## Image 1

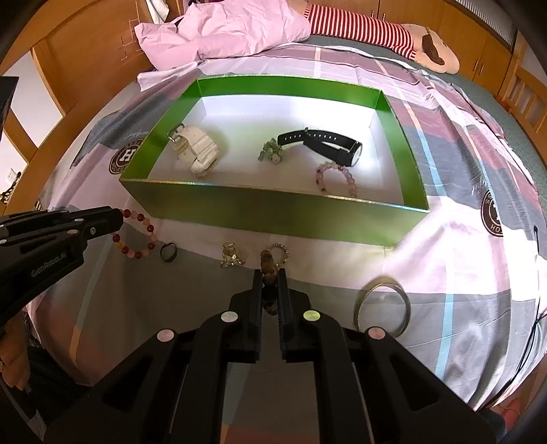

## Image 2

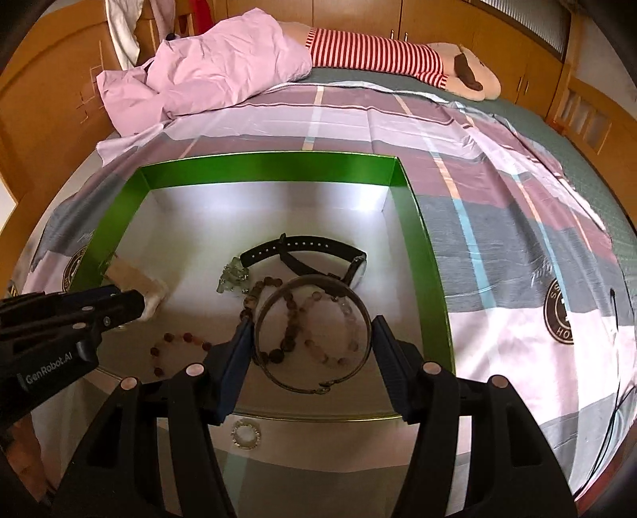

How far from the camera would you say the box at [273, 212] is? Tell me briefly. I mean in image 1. Depth: 17.0 centimetres.
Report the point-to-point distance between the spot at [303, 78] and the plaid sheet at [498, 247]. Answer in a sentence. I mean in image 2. They're about 67.4 centimetres apart.
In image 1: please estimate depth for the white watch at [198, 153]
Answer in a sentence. The camera is 20.5 centimetres from the white watch at [198, 153].
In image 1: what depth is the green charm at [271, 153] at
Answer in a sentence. That's 25.0 centimetres.
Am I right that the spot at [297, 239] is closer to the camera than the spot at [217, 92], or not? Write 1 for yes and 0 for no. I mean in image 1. 1
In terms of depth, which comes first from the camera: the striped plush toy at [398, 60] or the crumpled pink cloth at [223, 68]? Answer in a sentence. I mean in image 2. The nearer one is the crumpled pink cloth.
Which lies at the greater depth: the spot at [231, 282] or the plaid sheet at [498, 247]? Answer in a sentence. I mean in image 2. The plaid sheet at [498, 247] is further.
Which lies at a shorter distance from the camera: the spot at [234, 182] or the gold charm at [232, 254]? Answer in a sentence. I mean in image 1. The nearer one is the gold charm at [232, 254].
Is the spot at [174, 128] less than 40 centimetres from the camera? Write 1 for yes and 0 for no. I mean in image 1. 1
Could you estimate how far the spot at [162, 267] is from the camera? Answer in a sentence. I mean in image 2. I'd estimate 22.0 centimetres.
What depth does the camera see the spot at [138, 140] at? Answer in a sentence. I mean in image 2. It's 34.3 centimetres away.
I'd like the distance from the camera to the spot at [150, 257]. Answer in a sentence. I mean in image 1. I'd say 20.1 centimetres.
